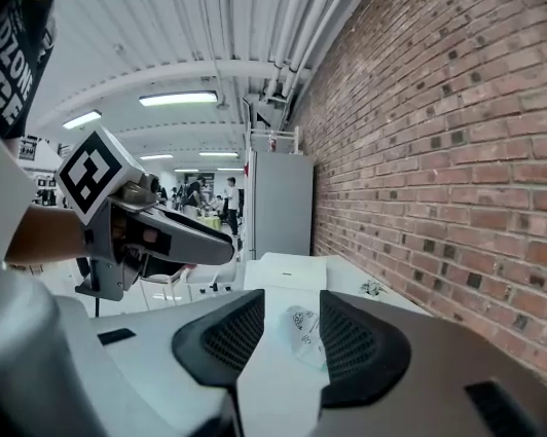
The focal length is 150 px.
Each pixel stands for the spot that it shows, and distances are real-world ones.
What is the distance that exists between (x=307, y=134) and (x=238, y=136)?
2.626 metres

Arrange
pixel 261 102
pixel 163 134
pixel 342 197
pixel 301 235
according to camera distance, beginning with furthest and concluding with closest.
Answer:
1. pixel 163 134
2. pixel 261 102
3. pixel 301 235
4. pixel 342 197

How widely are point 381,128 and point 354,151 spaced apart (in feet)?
0.801

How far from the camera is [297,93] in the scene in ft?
6.164

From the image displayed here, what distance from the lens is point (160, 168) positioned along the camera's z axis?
12.793 feet

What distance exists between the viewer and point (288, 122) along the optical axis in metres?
2.568

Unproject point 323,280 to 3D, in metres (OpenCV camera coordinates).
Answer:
(0.195, 0.248, 0.576)

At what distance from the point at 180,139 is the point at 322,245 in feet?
14.607

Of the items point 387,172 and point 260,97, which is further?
point 260,97

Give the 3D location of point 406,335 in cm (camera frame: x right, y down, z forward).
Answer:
(5.1, 4.8, 4.0)

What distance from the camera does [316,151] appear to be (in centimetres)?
137.5

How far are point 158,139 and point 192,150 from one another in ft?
3.719

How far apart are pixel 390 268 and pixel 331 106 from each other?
122.2cm

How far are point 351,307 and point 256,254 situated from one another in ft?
4.242

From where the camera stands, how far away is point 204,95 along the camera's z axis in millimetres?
1657

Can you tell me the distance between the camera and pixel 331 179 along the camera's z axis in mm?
1095

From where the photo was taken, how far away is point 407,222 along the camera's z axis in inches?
18.39

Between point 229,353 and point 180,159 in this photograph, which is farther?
point 180,159

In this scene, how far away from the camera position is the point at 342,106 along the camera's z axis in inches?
34.00

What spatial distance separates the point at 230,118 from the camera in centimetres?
303.5

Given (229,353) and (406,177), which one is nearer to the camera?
(229,353)

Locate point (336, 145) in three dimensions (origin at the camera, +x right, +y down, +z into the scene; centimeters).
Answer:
(44.7, -52.9, 99.4)

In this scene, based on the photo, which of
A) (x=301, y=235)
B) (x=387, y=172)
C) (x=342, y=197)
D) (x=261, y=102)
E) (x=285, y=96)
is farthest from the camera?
(x=261, y=102)
